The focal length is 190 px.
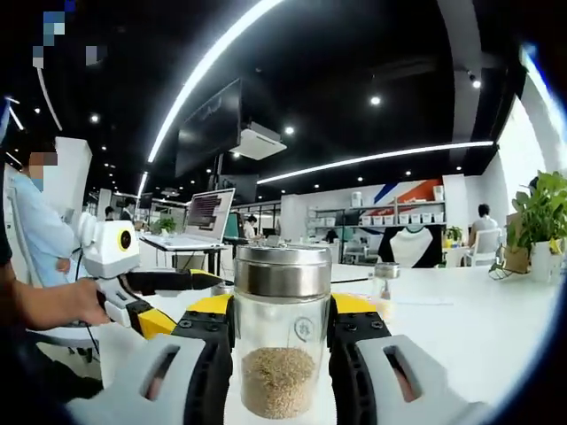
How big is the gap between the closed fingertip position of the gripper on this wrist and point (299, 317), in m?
0.05

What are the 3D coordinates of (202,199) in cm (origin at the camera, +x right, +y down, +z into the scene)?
(-40.0, -6.4, 89.1)

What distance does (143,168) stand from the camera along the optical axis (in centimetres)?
477.0

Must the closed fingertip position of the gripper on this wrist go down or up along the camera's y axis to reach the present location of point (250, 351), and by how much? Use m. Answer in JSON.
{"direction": "down", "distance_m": 0.022}

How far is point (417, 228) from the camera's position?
961mm

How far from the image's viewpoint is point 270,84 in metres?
2.32

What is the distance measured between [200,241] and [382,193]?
17.500ft

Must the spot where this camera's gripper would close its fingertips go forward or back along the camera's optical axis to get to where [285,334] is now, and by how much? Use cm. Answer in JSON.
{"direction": "back", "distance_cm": 5.0}

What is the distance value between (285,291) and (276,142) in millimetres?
3376

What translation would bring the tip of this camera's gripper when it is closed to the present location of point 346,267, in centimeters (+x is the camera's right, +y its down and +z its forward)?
(36.4, 26.4, 86.5)

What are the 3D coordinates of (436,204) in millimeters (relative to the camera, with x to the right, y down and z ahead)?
(3913, -182, 3524)

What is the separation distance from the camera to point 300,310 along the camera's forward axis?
0.08 meters

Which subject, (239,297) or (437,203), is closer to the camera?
(239,297)

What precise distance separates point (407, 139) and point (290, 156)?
2.87 meters

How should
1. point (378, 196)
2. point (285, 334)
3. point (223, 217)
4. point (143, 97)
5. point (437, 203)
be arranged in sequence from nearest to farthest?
point (285, 334) → point (223, 217) → point (143, 97) → point (437, 203) → point (378, 196)

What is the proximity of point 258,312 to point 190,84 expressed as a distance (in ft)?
7.97

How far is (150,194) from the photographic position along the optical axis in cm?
345.3

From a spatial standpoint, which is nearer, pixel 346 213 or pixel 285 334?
pixel 285 334

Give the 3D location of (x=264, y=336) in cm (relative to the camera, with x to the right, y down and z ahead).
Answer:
(-0.8, 6.3, 7.8)

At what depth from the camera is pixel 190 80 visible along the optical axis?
5.100 ft

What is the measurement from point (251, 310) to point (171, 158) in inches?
212.56

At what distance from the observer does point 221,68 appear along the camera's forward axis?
6.423 feet

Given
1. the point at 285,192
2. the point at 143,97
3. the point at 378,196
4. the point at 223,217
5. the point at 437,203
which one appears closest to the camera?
the point at 223,217

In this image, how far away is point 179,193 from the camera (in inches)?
230.72

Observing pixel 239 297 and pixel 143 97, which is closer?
pixel 239 297

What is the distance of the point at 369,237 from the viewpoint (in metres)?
4.52

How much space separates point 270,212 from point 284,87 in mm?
4082
